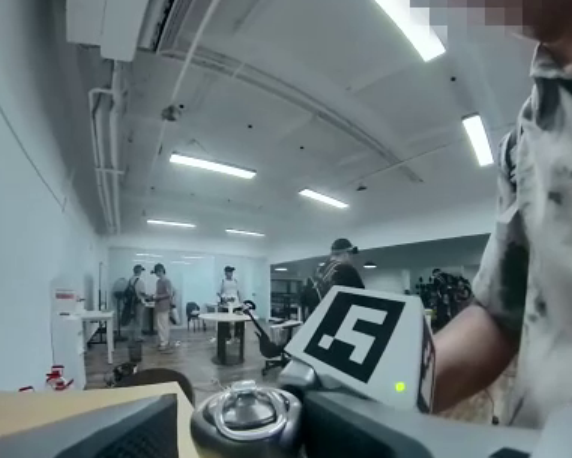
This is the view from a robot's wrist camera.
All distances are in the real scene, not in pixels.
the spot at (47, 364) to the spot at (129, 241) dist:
3.98 m
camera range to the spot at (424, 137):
3.47 m
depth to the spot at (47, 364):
1.14 m
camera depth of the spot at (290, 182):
5.37 m
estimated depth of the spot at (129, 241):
4.69 m
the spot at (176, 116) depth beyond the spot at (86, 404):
1.62 m
